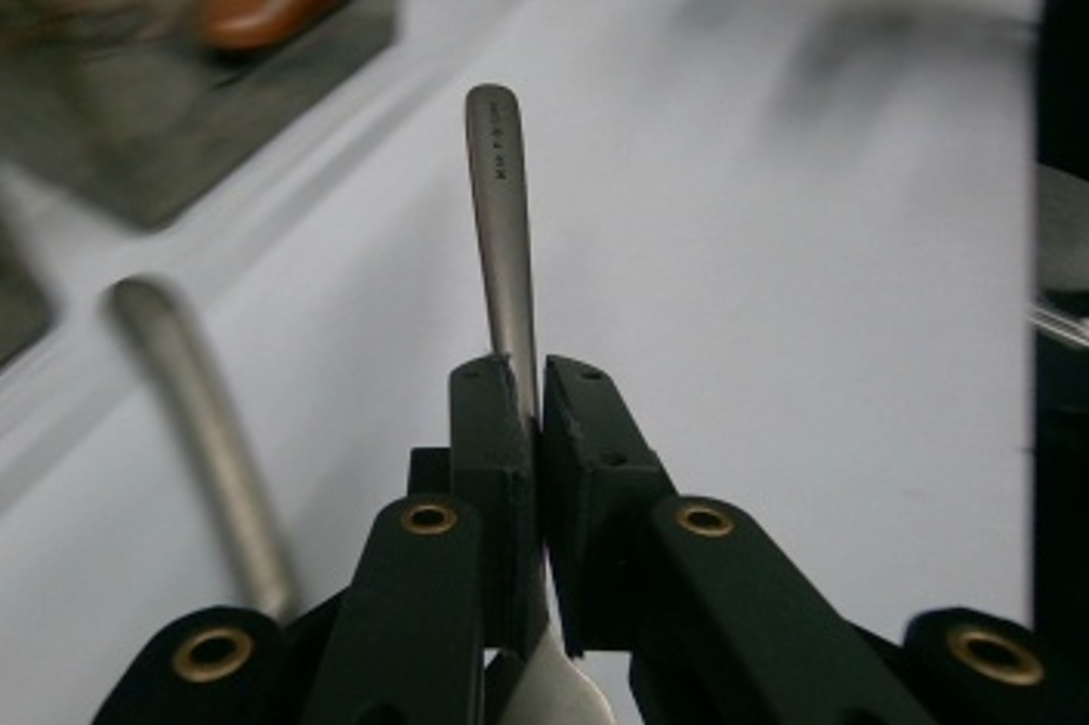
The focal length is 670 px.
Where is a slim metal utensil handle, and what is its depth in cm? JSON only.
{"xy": [158, 328], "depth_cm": 18.1}
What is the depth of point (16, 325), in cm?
17.1
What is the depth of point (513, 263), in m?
0.129
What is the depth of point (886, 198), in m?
0.259
